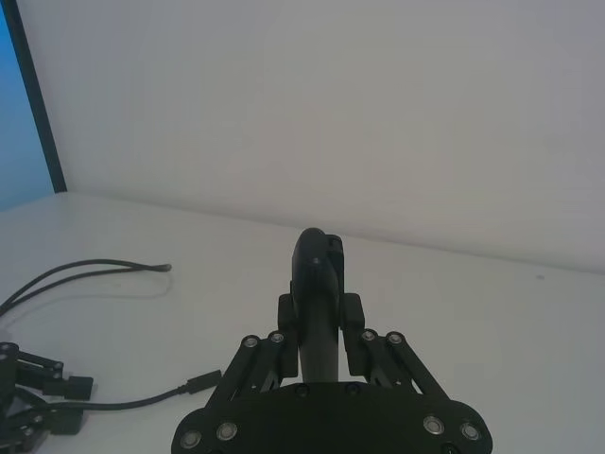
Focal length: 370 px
Query: Is the camera more than 320 mm away from the point at (238, 52)?
Result: yes
Query: Find the depth of the point at (83, 158).
Result: 785 mm
Query: distance camera the point at (585, 405)
Result: 354 mm
Query: What distance is the point at (280, 200) from the camera at?
Result: 692 mm
Query: Estimate the real-world distance between the point at (585, 405) and the point at (280, 200).
Result: 512 mm
Query: What depth does the camera see the point at (211, 229) at?
Result: 635 mm
Query: Give the depth of the point at (202, 139) relative to the camera.
Result: 681 mm
